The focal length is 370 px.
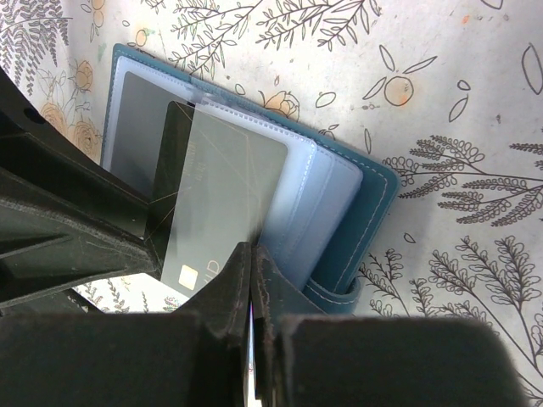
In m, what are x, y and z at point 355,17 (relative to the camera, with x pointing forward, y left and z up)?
(0.123, -0.028, 0.062)

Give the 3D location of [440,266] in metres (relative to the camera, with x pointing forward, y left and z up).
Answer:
(0.122, -0.055, -0.021)

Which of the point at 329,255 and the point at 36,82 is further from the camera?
the point at 36,82

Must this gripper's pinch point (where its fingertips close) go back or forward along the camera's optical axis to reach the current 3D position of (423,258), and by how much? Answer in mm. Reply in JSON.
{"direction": "back", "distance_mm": 25}

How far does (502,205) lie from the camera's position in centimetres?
10.9

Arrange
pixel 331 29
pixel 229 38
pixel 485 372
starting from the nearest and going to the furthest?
pixel 485 372, pixel 331 29, pixel 229 38

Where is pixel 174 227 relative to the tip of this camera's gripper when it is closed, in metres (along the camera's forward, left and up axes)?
(0.015, 0.036, 0.009)

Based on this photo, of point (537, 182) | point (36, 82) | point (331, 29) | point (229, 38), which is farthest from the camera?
point (36, 82)

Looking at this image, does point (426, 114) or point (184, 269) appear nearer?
point (426, 114)

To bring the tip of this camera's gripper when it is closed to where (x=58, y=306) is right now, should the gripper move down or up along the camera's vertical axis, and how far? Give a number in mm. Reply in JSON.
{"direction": "down", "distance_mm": 63}

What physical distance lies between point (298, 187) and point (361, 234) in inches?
1.09

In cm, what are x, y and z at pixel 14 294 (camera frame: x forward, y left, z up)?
(15.4, 11.2, -4.0)

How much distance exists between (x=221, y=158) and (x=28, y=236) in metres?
0.085

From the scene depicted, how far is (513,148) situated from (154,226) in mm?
140

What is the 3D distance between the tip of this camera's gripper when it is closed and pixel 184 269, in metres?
0.039

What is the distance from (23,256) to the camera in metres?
0.151

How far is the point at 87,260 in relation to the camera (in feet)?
0.496

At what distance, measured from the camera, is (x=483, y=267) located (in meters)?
0.115

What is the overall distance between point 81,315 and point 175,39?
0.539 ft

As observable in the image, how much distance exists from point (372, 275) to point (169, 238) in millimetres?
90

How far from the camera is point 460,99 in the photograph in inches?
4.36

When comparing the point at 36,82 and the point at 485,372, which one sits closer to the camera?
the point at 485,372

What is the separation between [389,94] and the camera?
0.399 feet

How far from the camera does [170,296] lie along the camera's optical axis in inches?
7.98

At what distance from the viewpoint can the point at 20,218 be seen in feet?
0.456

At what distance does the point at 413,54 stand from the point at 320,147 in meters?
0.040

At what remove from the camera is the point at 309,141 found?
12.9 centimetres
